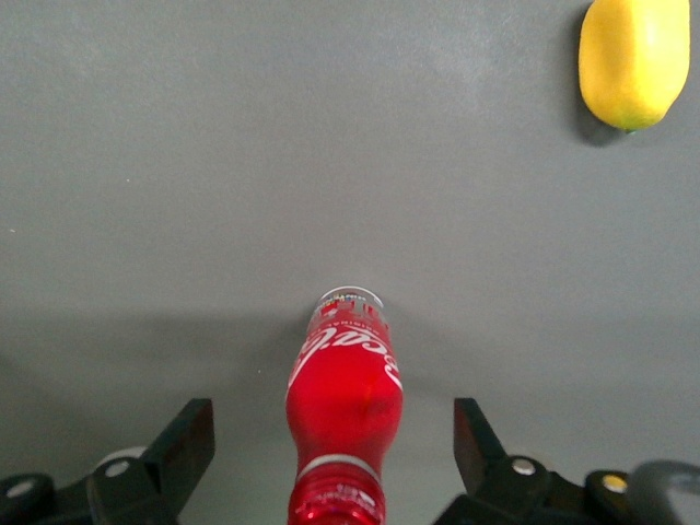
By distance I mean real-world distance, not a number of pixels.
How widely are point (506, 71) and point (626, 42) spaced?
0.208 ft

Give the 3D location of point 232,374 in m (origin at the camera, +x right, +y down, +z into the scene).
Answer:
(-0.086, 0.078, 0.294)

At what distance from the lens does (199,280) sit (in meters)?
0.282

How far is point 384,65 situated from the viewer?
261mm

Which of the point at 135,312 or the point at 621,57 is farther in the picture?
the point at 135,312

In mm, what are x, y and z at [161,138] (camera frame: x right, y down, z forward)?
(-123, -79, 265)

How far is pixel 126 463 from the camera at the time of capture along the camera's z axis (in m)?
0.099

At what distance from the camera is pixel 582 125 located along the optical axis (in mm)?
271

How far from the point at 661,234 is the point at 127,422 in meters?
0.395

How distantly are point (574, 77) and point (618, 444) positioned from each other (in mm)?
264

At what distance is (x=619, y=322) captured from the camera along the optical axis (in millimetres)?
295

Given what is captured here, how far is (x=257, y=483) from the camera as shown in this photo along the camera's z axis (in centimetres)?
30.9

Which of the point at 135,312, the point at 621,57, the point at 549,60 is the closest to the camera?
the point at 621,57

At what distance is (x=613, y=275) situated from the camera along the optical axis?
289mm

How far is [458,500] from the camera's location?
0.255ft

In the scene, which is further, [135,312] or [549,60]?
[135,312]

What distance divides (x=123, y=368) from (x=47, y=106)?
176mm

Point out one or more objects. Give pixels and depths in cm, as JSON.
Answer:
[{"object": "coke bottle", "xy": [342, 411], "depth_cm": 14.5}]
